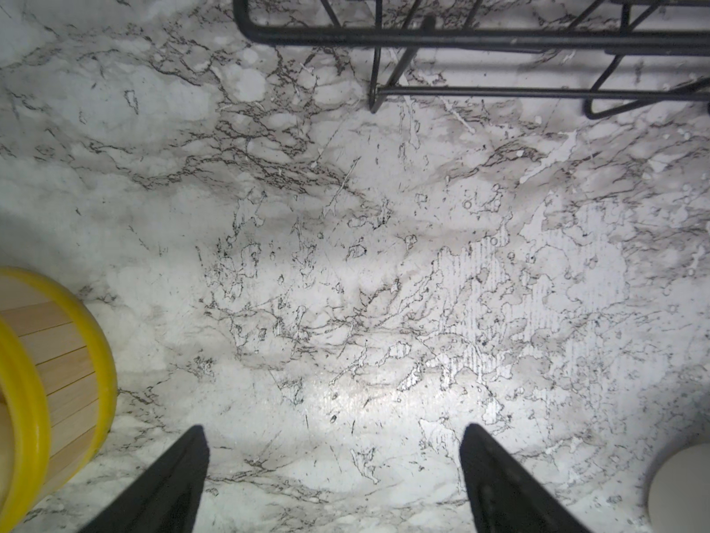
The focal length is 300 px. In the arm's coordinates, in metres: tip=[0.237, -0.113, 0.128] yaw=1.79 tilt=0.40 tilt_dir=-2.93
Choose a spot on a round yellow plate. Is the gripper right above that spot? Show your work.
Round yellow plate: pixel (30, 370)
Where the gripper would land: (326, 333)
Gap right in the image ≈ -0.170 m
Gap up in the image ≈ -0.007 m
Image right, in the arm's axes = (cos(yaw), sin(yaw)) = (cos(1.79), sin(1.79)) = (-0.217, 0.976)
Image up, in the arm's axes = (-sin(yaw), cos(yaw)) = (-0.976, -0.217)
Move = gap right × image right + gap up × image up = -0.170 × (-0.217, 0.976) + (-0.007) × (-0.976, -0.217) = (0.044, -0.164) m
Goal = tip + move = (0.237, -0.113) + (0.044, -0.164) = (0.281, -0.277) m
Length of the move = √(0.044² + (-0.164)²) = 0.170 m
Lined up (within 0.02 m)? 0.170 ≥ 0.02, so no
